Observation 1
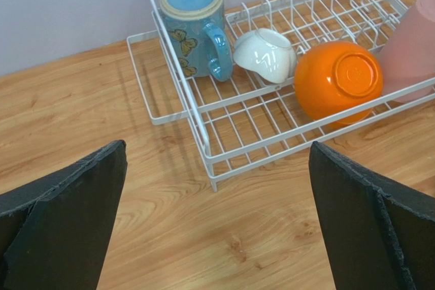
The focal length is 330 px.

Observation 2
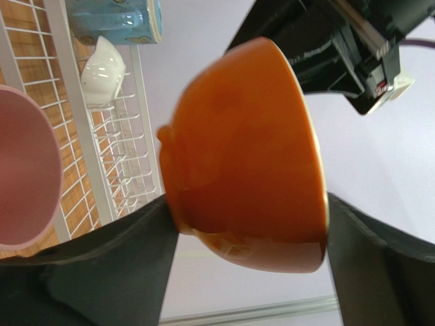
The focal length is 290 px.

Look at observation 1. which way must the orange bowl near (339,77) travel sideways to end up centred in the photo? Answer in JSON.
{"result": "left"}

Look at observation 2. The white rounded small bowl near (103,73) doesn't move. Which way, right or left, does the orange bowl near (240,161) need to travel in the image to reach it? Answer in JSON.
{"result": "left"}

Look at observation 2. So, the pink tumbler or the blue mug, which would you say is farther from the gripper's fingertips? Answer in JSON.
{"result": "blue mug"}

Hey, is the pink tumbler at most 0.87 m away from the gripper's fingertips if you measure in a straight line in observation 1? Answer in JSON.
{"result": true}

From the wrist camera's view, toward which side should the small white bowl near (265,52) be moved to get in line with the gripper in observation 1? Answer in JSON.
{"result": "left"}

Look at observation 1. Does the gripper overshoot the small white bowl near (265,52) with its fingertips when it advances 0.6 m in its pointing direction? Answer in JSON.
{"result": true}

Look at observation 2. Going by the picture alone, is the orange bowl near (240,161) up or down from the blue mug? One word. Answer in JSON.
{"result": "down"}

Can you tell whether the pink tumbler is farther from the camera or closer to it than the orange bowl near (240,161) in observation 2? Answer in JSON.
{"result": "farther"}

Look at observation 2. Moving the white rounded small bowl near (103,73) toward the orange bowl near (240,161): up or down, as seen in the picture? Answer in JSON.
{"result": "down"}

